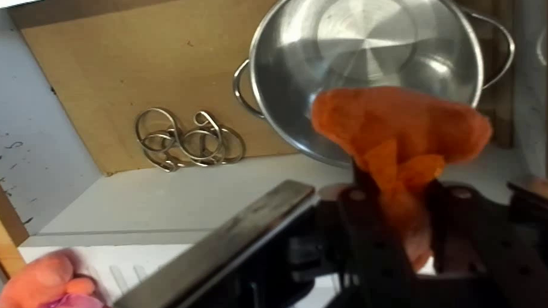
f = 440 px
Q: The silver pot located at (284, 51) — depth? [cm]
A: Approximately 25.2 centimetres.
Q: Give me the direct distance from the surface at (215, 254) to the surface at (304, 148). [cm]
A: Approximately 16.0 centimetres.
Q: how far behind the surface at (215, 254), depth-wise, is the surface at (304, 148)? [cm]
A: Approximately 15.4 centimetres.
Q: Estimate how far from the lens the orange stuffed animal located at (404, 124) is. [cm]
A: Approximately 13.9 centimetres.
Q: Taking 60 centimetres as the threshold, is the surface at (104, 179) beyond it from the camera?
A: No.
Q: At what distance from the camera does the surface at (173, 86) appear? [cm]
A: Approximately 32.3 centimetres.
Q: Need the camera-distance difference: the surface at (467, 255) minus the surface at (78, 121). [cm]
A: Approximately -26.8 centimetres.
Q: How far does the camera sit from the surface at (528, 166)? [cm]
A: Approximately 22.2 centimetres.
